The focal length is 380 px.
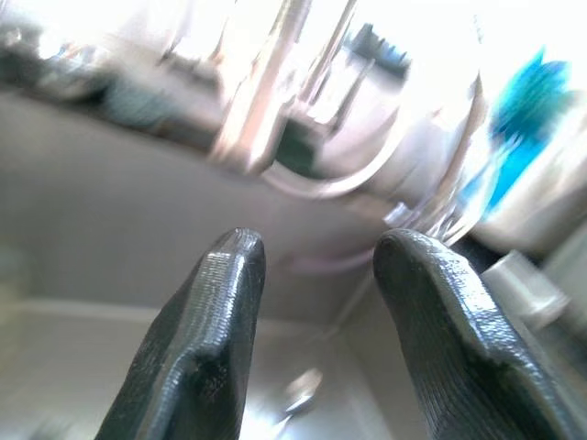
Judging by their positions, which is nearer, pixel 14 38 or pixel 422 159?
pixel 14 38

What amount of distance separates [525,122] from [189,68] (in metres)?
0.305

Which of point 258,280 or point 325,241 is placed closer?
point 258,280

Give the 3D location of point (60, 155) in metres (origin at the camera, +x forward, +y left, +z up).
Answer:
(0.305, 0.197, 0.051)

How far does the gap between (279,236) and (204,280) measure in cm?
35.6

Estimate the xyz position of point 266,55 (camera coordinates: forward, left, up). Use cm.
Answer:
(15.0, 1.2, 6.6)

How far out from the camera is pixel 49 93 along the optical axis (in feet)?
0.959

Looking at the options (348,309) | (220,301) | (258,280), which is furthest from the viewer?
(348,309)

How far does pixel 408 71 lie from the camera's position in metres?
0.437

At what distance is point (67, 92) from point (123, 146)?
0.057m

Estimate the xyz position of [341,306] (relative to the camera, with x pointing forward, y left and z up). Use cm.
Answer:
(52.5, -6.7, -13.0)

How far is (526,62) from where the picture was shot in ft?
1.061

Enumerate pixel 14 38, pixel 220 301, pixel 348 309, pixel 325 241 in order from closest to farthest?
pixel 220 301, pixel 14 38, pixel 325 241, pixel 348 309

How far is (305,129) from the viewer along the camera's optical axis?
1.296ft

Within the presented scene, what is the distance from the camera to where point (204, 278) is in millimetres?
69

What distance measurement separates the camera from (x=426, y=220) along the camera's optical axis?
1.053 feet

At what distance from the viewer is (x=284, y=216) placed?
0.412m

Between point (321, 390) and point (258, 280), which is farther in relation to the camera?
point (321, 390)

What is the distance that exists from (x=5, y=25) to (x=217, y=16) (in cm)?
16.3

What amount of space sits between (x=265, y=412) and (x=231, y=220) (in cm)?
21.4

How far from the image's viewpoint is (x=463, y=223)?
375 mm

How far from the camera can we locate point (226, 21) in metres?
0.313
